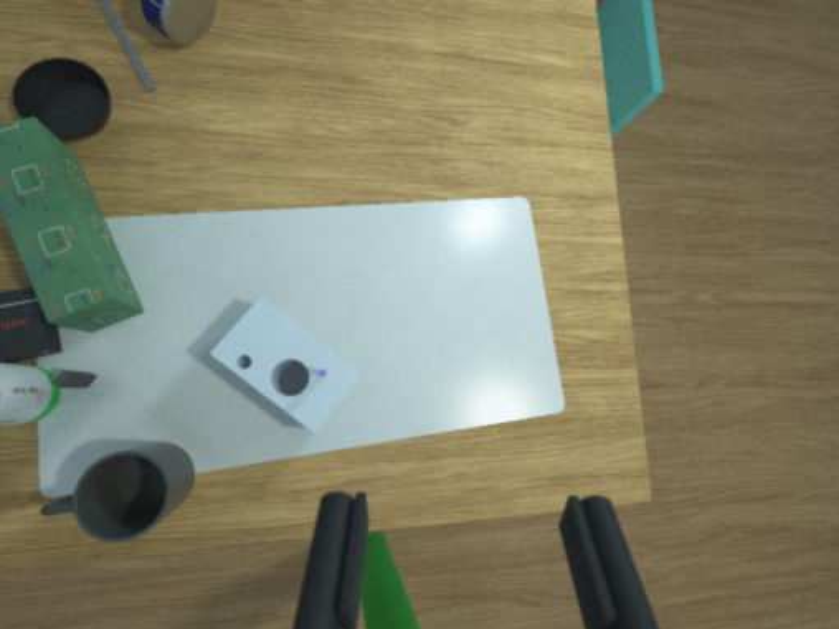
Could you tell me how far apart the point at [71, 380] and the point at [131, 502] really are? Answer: 13 centimetres.
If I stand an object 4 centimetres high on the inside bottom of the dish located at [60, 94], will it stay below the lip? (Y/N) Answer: N.
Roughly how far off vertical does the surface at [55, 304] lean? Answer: 90 degrees.
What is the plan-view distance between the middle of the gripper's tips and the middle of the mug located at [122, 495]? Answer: 21 centimetres.
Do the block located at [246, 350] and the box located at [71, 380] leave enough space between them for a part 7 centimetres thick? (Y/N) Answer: Y.
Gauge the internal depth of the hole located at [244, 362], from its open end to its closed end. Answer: 2 centimetres.
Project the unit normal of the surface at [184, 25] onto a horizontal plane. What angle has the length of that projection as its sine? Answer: 90 degrees.
